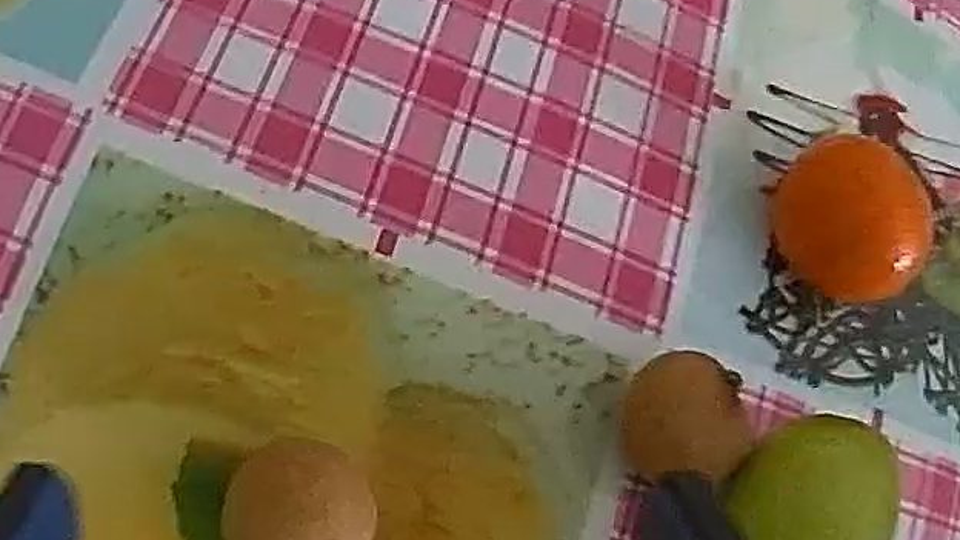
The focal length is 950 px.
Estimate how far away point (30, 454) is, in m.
0.157
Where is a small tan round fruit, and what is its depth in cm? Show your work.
Location: (299, 516)
Endpoints: (225, 504), (373, 535)
Span in the image = √((373 - 225)² + (535 - 504)²) = 151 px
Actual span ≈ 2.4 cm
Distance = focal length × actual span / span in the image = 950 × 2.4 / 151 = 15.1 cm
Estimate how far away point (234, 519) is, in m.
0.146
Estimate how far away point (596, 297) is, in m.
0.187
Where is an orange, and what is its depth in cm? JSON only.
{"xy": [853, 216], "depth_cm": 17.6}
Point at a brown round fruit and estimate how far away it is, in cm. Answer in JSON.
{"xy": [683, 411], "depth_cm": 16.2}
